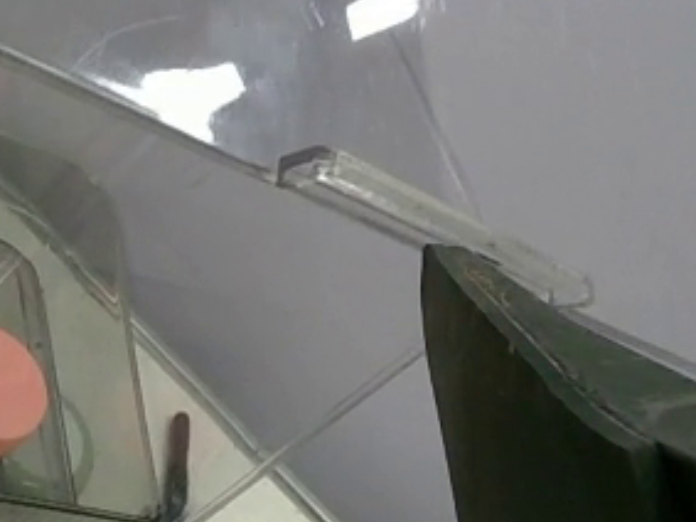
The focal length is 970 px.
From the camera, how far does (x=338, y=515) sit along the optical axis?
75.0cm

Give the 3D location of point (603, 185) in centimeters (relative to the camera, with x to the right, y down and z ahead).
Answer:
(15.6, -4.8, 61.9)

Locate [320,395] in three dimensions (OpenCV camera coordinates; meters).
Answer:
(-0.022, 0.097, 0.727)

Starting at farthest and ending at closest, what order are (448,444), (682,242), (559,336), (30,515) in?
(682,242), (30,515), (448,444), (559,336)

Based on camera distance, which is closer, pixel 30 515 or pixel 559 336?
pixel 559 336

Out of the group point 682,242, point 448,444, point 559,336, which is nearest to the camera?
point 559,336

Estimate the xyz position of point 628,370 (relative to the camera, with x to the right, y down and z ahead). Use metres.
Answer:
(0.027, 0.010, 0.099)

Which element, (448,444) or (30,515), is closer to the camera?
(448,444)

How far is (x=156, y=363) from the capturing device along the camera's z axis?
0.679m

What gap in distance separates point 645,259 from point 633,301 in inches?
1.12

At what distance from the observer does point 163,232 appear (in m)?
0.708

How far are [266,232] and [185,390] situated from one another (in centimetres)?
12.5

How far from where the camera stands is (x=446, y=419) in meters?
0.139

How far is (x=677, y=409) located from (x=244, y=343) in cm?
64.8

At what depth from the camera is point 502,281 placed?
0.422 ft

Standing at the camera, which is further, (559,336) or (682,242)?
(682,242)

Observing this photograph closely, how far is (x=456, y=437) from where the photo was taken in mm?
134

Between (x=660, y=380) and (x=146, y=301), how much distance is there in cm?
66.1

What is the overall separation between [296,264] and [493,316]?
58.2cm

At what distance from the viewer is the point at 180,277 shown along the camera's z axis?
28.26 inches

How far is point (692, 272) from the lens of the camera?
0.625 meters

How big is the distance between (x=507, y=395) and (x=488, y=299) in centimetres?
1.5

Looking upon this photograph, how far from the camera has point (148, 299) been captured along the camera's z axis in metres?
0.731
